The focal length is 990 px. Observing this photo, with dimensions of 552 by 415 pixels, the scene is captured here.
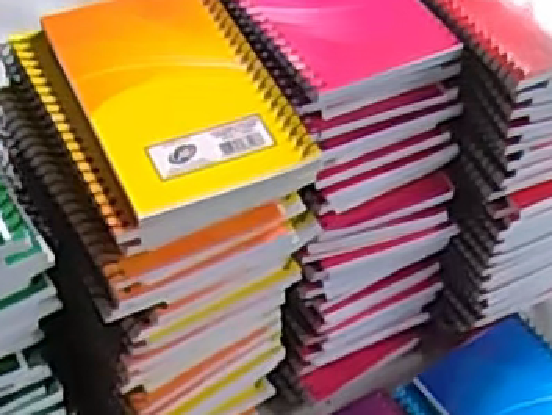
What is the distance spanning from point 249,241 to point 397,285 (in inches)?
6.46

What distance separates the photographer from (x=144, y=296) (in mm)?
425

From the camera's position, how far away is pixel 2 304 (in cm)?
40.5

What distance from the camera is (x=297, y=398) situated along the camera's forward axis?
584 millimetres

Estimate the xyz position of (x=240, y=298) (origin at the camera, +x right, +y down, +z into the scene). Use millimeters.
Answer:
(-17, 43, 473)

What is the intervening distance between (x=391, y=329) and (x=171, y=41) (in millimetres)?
234

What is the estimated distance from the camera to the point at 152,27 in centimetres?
46.7

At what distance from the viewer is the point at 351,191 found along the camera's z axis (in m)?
0.498

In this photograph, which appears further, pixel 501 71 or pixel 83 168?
pixel 501 71

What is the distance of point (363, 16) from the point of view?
1.574ft

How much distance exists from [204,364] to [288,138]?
143 mm

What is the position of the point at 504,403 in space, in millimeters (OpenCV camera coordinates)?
(132, 113, 561)

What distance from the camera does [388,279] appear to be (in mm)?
568

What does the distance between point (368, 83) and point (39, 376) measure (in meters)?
0.202

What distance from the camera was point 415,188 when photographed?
1.710ft

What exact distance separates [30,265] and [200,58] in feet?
0.403

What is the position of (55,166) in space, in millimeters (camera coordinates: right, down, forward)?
(-96, -17, 442)

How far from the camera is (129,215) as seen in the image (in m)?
0.397

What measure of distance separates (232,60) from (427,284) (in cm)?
20.5
